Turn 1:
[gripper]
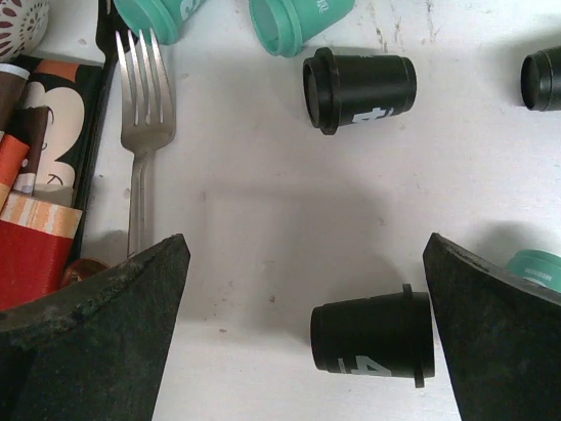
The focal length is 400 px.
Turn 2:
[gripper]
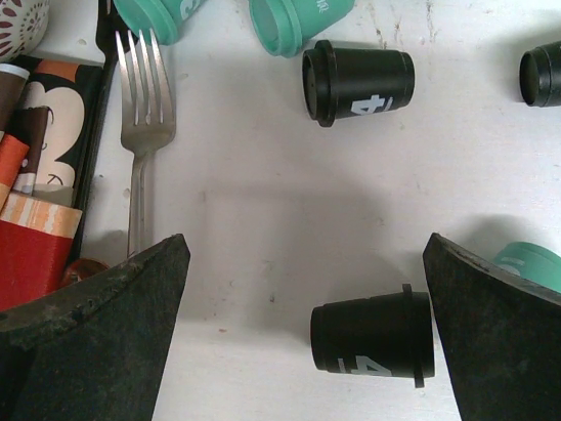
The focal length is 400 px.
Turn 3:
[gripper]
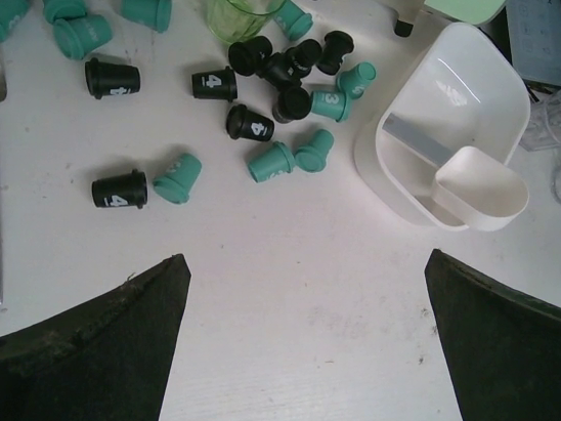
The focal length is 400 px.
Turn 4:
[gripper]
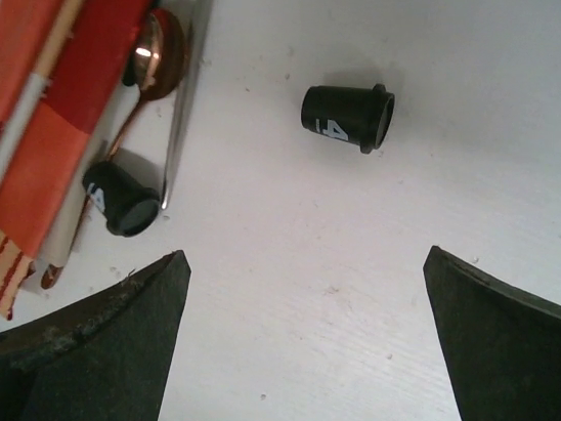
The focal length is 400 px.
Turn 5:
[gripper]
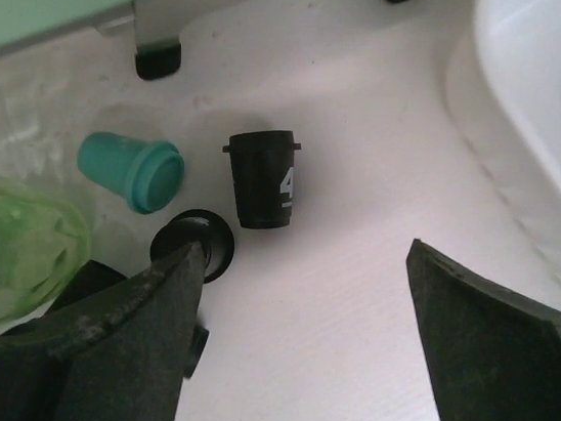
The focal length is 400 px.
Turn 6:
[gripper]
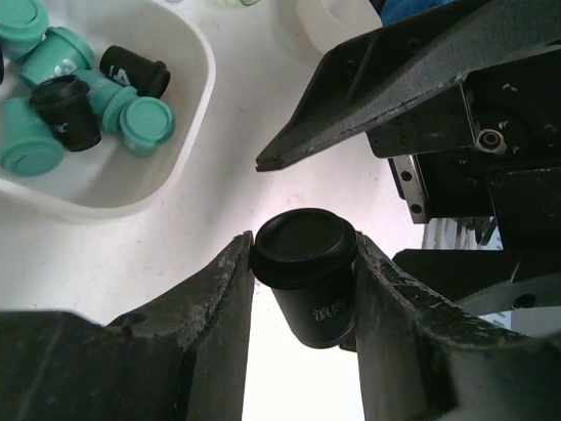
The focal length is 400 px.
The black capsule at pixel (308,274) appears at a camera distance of 0.120 metres.
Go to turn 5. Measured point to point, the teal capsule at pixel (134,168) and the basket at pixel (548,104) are 0.199 metres apart.
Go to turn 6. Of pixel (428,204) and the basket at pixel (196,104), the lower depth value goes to pixel (428,204).
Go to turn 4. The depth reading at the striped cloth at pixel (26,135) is 0.253 metres.
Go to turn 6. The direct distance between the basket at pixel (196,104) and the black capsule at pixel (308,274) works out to 0.188 metres.
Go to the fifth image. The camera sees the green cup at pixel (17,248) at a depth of 0.145 metres.
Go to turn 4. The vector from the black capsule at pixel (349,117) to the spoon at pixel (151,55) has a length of 0.124 metres.
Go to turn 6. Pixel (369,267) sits 0.108 metres from the camera.
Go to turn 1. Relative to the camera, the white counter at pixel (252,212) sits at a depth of 0.183 metres.
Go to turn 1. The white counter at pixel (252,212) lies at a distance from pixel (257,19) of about 0.090 metres.
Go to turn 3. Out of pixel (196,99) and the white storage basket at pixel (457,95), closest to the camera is pixel (196,99).
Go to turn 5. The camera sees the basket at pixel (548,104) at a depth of 0.192 metres.
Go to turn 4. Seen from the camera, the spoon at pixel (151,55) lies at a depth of 0.233 metres.
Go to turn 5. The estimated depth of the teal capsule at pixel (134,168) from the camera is 0.173 metres.
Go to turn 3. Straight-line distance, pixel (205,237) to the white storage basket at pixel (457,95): 0.393 metres.
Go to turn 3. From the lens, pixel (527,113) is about 0.500 metres away.
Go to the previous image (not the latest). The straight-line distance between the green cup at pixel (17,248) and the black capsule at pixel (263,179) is 0.097 metres.
